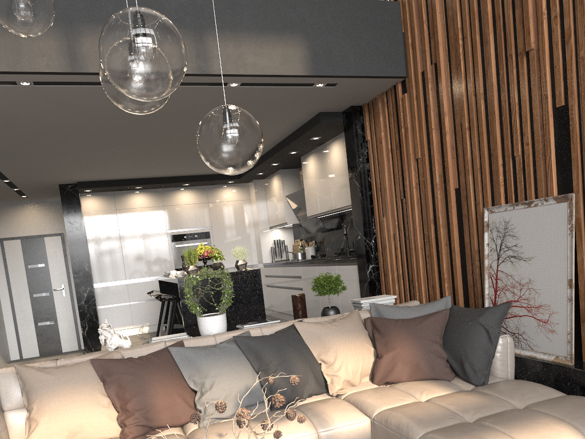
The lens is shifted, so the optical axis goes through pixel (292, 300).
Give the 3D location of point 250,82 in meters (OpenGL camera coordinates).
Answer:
(-0.33, 1.71, -3.91)

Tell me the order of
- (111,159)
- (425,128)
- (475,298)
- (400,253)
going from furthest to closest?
(111,159) > (400,253) > (425,128) > (475,298)

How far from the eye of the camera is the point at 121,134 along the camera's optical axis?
500cm

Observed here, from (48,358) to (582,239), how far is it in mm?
7972

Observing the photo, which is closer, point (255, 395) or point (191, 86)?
point (255, 395)

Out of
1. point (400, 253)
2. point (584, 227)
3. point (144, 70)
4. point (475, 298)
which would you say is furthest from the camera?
point (400, 253)

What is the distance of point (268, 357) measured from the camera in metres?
3.09

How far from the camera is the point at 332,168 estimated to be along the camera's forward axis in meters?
5.92

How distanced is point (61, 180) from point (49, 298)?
2430 mm

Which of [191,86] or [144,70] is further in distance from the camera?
[191,86]

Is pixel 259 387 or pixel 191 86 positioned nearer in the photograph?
pixel 259 387

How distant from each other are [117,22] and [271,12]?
2883mm

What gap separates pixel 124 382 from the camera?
2.82 m

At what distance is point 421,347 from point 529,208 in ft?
3.65

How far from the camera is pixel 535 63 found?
300 cm

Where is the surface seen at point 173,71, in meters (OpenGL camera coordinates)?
(-0.33, 0.63, -1.37)

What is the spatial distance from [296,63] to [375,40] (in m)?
0.74

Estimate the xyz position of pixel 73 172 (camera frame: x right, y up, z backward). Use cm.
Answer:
(-290, 169, -661)

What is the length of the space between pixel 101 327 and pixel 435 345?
2.23 m

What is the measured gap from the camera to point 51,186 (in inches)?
292

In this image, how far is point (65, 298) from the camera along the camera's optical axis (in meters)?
8.68

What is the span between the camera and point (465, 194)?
375 cm

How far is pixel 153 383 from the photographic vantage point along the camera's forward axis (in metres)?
2.84
